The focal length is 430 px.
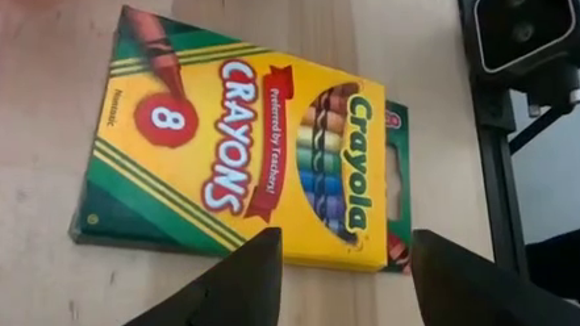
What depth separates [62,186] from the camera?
11.4 centimetres

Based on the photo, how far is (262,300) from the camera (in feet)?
0.266

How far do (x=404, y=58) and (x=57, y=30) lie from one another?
0.133m

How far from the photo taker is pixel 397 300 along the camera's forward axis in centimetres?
15.0

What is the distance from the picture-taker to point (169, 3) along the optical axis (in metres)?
0.144

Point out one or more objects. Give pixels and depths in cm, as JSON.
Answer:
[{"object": "crayon box", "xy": [246, 157], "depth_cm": 13.7}]

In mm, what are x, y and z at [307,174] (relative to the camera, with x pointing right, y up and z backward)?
(6, -4, -144)

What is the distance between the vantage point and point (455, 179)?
7.10 inches

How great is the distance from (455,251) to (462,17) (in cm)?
16.2

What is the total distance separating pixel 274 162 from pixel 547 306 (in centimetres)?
9.2

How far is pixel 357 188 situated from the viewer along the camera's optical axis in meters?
0.151

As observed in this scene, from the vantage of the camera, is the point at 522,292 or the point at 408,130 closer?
the point at 522,292

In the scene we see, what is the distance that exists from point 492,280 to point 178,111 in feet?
0.322

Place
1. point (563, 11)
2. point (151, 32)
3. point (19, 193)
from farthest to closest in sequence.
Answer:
point (563, 11), point (151, 32), point (19, 193)

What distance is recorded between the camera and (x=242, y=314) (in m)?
0.068

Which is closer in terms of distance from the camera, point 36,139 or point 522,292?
point 522,292

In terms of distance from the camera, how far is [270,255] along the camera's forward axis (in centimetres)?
8.9

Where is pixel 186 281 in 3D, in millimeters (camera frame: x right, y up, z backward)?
(-29, -34, -121)
